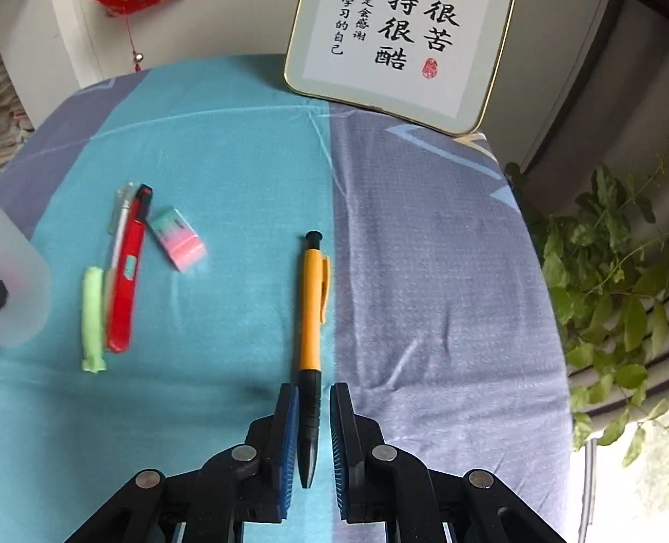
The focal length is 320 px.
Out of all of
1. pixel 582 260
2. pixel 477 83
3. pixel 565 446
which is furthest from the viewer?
pixel 582 260

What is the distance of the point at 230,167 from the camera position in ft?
0.713

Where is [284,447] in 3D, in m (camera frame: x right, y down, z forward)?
(-0.013, 0.046, 0.074)

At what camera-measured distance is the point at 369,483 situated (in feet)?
0.220

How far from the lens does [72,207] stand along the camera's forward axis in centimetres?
19.1

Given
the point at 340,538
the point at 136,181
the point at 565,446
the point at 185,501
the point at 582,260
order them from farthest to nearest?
the point at 582,260 > the point at 136,181 > the point at 565,446 > the point at 340,538 > the point at 185,501

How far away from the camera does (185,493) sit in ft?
0.192

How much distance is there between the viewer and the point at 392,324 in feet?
0.531

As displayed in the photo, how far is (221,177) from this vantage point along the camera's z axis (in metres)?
0.211

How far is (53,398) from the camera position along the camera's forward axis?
0.116 metres

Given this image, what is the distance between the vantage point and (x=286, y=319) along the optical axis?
0.158 meters

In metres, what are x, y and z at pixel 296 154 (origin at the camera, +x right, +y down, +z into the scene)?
(-0.028, -0.090, 0.229)

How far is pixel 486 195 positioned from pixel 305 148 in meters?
0.146

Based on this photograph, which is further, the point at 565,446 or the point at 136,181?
the point at 136,181

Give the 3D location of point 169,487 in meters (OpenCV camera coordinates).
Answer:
(-0.042, 0.054, 0.058)

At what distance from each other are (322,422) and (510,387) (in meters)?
0.105

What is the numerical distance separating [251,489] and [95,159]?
307 millimetres

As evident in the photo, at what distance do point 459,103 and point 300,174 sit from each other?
167 millimetres

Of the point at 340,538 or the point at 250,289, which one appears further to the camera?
the point at 250,289

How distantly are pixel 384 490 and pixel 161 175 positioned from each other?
0.244 meters

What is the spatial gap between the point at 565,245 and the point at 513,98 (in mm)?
420

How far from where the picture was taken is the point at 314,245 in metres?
0.178

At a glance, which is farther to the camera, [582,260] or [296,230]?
[582,260]
